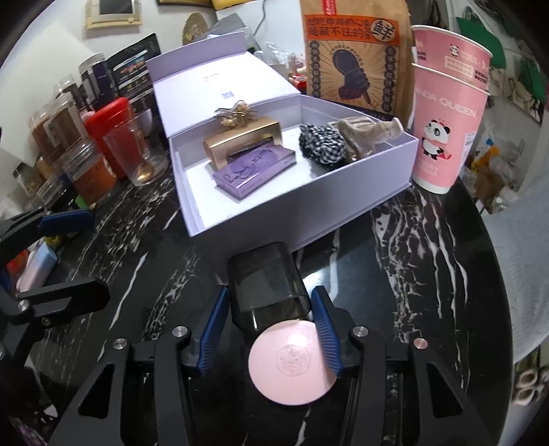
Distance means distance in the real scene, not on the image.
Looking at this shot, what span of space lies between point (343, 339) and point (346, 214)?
0.386ft

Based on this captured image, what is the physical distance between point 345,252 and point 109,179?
15.40 inches

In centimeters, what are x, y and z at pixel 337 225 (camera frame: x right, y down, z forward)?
(5.7, -0.7, 17.4)

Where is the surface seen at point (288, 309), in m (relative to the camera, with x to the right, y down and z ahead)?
(0.010, 0.041, 0.111)

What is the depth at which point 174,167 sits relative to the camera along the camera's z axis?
182 millimetres

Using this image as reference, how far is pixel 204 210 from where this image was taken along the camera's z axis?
0.715 ft

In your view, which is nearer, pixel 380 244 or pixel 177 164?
pixel 380 244

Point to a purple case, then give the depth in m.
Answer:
[254, 169], 0.222 m

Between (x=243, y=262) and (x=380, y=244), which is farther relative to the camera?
(x=380, y=244)

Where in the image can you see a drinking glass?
[137, 151]

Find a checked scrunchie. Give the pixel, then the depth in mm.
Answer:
(322, 144), 187 mm

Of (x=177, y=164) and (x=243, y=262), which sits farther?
(x=177, y=164)

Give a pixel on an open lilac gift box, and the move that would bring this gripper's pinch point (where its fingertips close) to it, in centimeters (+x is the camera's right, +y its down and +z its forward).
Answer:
(260, 219), offset (-0.7, -4.5, 0.2)

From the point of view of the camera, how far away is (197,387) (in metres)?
0.109

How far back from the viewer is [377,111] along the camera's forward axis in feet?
0.753

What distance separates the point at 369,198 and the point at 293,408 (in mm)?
173

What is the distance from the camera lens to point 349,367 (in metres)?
0.062

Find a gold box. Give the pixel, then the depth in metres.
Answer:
[240, 140], 0.246 metres

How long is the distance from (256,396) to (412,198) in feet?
0.737

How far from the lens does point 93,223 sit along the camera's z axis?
13.7cm

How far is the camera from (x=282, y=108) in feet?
0.980

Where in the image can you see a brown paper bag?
(353, 51)

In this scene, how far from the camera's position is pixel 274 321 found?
11.2 centimetres
